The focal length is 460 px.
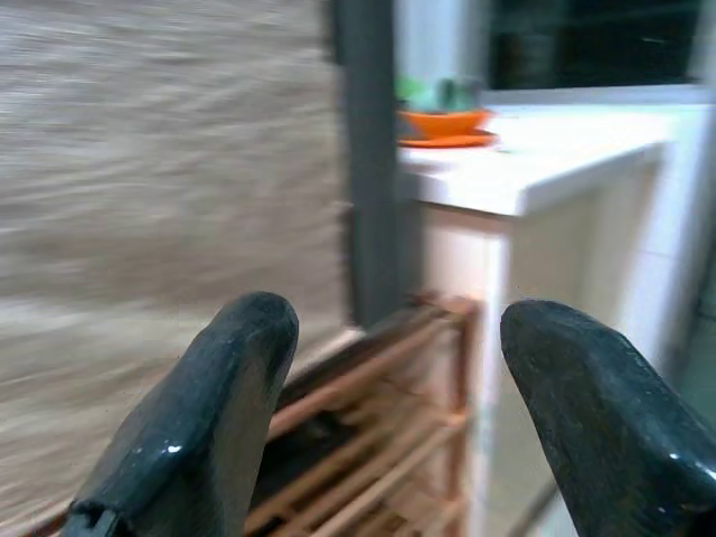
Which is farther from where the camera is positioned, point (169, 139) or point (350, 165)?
point (350, 165)

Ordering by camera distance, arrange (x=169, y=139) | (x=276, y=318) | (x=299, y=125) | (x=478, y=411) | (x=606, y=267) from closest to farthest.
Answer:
(x=276, y=318), (x=169, y=139), (x=299, y=125), (x=478, y=411), (x=606, y=267)

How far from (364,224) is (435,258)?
0.738ft

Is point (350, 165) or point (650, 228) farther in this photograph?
point (650, 228)

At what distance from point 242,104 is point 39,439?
0.808ft

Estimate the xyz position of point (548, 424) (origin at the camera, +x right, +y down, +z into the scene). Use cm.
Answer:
(3.4, 2.9, 8.4)

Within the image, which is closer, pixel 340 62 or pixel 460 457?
pixel 340 62

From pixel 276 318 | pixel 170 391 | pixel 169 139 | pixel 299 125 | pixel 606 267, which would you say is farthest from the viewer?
pixel 606 267

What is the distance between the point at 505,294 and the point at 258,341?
1.779ft

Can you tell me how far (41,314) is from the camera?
253mm

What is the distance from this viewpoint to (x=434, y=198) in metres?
0.59

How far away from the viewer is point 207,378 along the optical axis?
2.55 inches

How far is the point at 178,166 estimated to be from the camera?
0.950 feet

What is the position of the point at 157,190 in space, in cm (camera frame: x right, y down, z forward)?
(-13.1, -5.0, 28.3)

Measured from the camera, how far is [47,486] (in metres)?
0.28

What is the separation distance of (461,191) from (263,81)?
0.31 meters

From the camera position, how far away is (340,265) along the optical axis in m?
0.42

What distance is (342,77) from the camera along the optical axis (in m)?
0.37

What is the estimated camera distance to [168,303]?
1.001ft

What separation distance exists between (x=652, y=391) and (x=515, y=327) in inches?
1.41

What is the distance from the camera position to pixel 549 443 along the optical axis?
0.276ft

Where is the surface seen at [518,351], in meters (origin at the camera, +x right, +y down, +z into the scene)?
(0.033, 0.018, 0.097)

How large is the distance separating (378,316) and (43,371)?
304 millimetres
